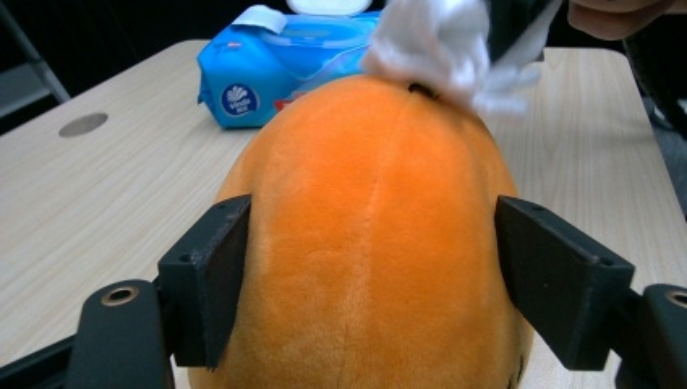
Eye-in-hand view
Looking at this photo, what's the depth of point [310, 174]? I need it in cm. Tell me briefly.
The distance between the lens and point [310, 174] is 7.9 centimeters.
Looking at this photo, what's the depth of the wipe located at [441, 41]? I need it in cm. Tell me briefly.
The distance between the lens and the wipe located at [441, 41] is 9.4 centimeters.
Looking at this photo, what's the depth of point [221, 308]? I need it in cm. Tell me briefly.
The distance between the lens and point [221, 308] is 7.0 centimeters.
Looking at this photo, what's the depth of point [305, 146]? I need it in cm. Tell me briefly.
The distance between the lens and point [305, 146] is 8.4 centimeters.
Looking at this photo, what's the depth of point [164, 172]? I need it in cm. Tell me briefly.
The distance between the lens and point [164, 172] is 29.0 centimeters.
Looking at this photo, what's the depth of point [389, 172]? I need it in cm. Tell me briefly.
The distance between the lens and point [389, 172] is 7.8 centimeters.
